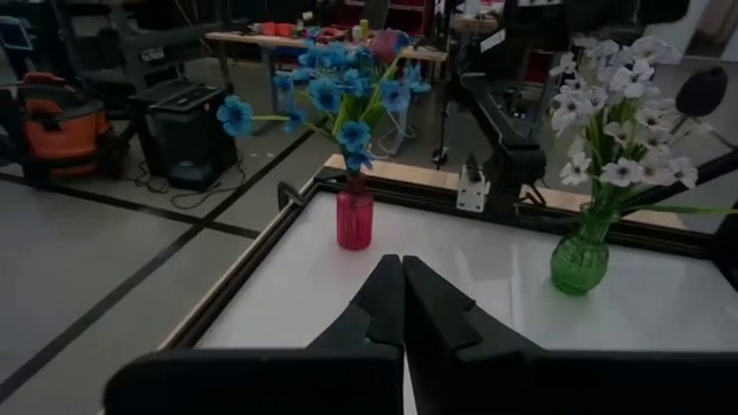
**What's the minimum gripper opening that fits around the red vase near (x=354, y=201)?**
5.6 centimeters.

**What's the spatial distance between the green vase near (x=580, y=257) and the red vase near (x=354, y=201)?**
33.8 centimeters.

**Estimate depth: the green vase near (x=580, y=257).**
52.5 centimeters.

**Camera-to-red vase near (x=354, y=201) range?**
58.6 centimeters.

